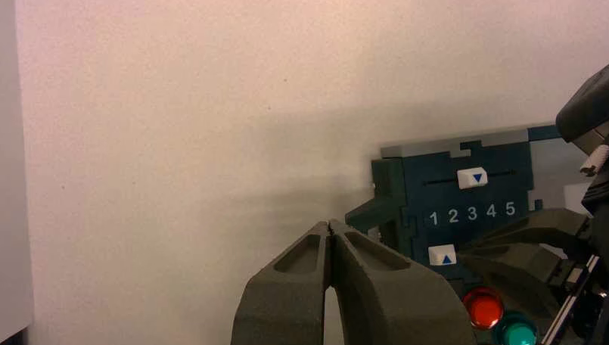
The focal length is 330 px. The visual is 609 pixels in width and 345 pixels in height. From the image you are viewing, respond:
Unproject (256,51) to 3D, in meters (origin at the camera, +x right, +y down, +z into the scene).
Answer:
(-0.048, -0.123, 0.333)

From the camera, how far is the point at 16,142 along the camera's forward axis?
33.0 centimetres

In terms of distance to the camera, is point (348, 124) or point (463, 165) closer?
point (463, 165)

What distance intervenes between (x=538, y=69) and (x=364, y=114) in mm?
184

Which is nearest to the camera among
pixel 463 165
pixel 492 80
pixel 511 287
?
pixel 511 287

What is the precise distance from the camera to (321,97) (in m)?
0.33

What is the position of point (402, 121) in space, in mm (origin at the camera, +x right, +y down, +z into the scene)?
(100, -52, 333)

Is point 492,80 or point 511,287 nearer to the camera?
point 511,287

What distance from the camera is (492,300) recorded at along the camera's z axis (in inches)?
9.72

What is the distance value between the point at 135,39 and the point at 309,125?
19.9cm

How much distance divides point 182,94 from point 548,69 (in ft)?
1.23

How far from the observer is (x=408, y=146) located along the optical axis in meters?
0.25

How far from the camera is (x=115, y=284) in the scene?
0.34 m

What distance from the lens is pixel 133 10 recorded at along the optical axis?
334mm

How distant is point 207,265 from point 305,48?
9.64 inches

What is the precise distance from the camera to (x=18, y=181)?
13.03 inches

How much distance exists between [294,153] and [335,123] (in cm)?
5.1

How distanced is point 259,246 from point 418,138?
0.649 ft

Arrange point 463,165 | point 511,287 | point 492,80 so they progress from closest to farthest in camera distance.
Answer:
point 511,287, point 463,165, point 492,80

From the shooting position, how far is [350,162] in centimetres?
33.5

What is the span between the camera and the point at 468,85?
33.2cm

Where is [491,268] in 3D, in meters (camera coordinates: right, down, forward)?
(0.118, 0.061, 0.204)

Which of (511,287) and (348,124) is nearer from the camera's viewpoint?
(511,287)
